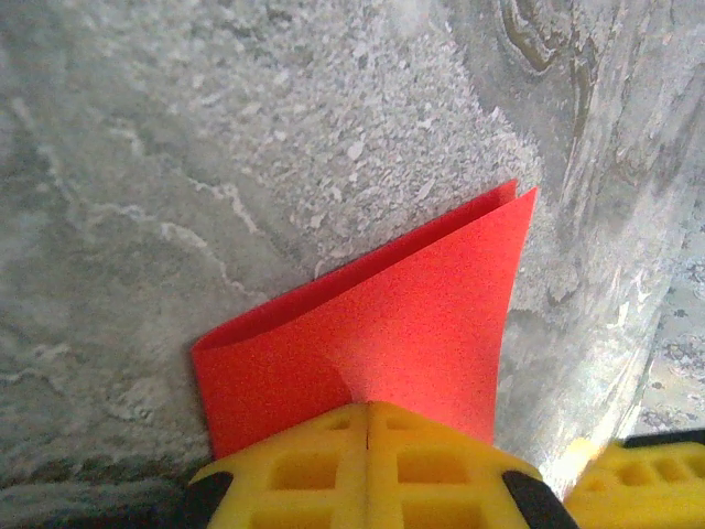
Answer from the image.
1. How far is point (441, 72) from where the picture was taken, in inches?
Roughly 3 in from the viewpoint.
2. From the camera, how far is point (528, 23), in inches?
Point (528, 23) sits about 4 in away.
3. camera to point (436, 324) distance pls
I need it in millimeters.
About 107 mm.
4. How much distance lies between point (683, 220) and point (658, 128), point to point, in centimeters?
Approximately 25 cm.
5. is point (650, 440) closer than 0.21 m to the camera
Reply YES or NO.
YES
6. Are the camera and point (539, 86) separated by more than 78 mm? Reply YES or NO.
YES
